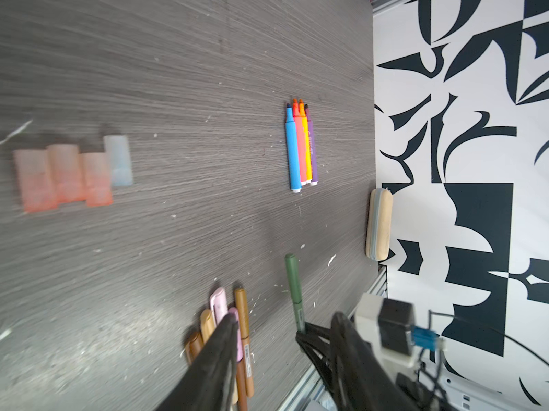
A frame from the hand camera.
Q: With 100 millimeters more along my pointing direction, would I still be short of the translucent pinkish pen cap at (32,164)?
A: No
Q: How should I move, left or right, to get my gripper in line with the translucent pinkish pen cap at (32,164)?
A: Left
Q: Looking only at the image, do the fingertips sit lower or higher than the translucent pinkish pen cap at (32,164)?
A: Lower
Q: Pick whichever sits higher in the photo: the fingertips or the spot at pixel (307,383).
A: The fingertips
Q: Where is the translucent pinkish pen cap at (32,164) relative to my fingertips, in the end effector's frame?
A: Left: 152 millimeters; up: 40 millimeters; forward: 75 millimeters
